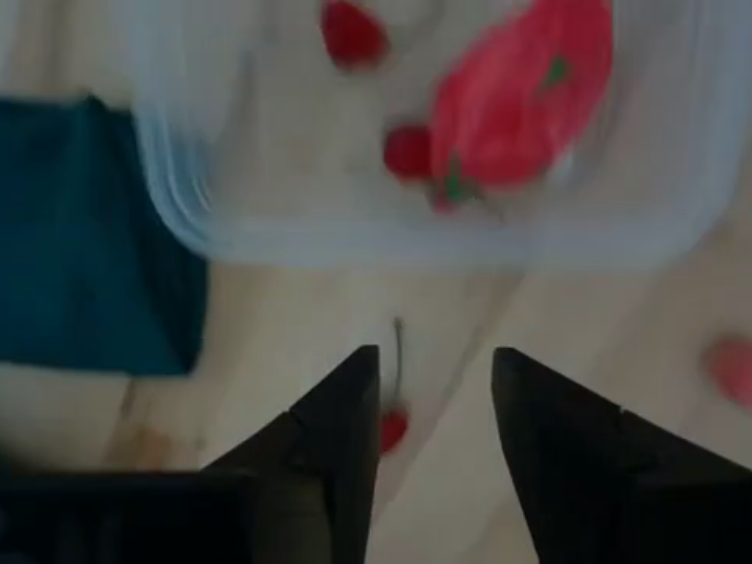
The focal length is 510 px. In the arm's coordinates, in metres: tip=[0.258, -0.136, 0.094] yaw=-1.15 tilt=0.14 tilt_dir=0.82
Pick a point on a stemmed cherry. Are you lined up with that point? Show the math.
Stemmed cherry: at (390, 426)
Spot straight below the gripper: (430, 277)
Gap right in the picture ~ -0.017 m
Gap up in the picture ~ -0.070 m
Picture right, in the arm's axes = (cos(yaw), sin(yaw)) = (cos(-1.15), sin(-1.15)) = (0.408, -0.913)
Picture up, in the arm's axes = (-sin(yaw), cos(yaw)) = (0.913, 0.408)
Move = gap right * picture right + gap up * picture up = -0.017 * (0.408, -0.913) + (-0.070) * (0.913, 0.408) = (-0.071, -0.013) m
Target = tip + move = (0.258, -0.136) + (-0.071, -0.013) = (0.187, -0.149) m
Length of the move = sqrt((-0.071)**2 + (-0.013)**2) = 0.072 m
Lined up (within 0.02 m)? 0.072 >= 0.02, so no
